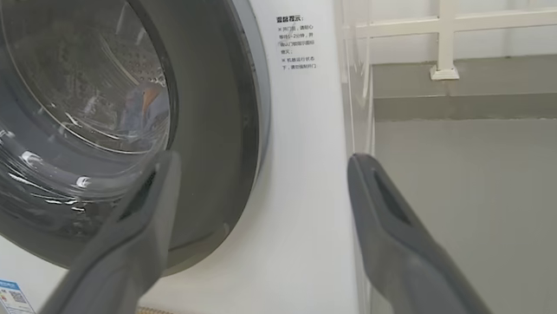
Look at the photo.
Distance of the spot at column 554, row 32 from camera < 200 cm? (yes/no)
yes
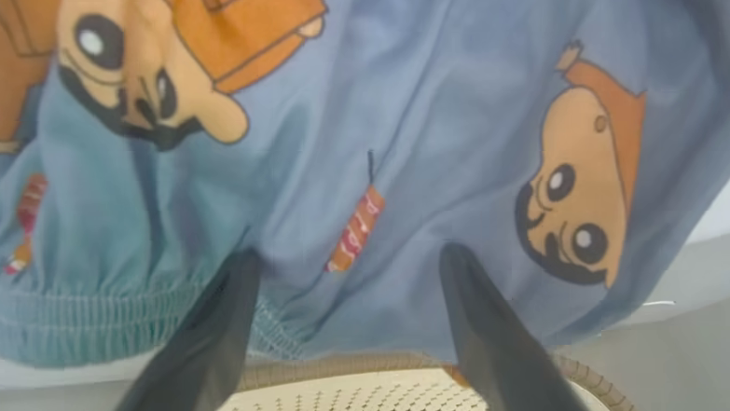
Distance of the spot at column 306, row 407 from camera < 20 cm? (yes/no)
no
